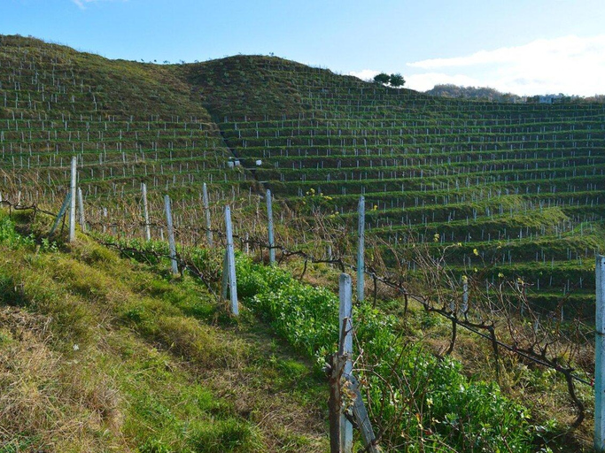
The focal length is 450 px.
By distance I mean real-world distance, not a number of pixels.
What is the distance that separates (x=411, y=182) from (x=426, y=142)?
9135 mm

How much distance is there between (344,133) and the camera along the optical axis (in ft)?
135

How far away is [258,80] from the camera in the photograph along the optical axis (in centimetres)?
5225

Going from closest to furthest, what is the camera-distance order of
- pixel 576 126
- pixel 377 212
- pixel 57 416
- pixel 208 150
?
pixel 57 416 < pixel 377 212 < pixel 208 150 < pixel 576 126

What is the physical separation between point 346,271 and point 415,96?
150 feet

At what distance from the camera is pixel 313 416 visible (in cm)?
413

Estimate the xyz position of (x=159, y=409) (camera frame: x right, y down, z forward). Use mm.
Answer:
(-1212, 1553, 3789)

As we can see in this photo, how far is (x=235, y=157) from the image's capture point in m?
35.6

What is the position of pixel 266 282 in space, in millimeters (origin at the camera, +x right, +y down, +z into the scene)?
(-567, 874, 6983)

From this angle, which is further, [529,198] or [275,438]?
[529,198]

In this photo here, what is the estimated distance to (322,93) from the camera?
2009 inches

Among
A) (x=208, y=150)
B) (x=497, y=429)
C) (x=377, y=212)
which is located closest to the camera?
(x=497, y=429)

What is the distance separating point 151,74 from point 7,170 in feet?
94.0

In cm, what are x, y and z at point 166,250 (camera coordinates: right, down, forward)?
(-241, 43, 793)

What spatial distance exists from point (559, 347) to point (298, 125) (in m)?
38.7

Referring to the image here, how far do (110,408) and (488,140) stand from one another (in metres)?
42.6

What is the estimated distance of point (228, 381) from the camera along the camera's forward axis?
4.57 meters

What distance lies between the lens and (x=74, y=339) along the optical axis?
4344mm

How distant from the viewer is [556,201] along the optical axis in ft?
106

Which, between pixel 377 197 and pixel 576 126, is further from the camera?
pixel 576 126

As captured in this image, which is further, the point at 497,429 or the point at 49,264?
the point at 49,264

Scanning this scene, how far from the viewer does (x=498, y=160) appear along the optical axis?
123 feet

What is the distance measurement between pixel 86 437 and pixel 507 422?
322cm
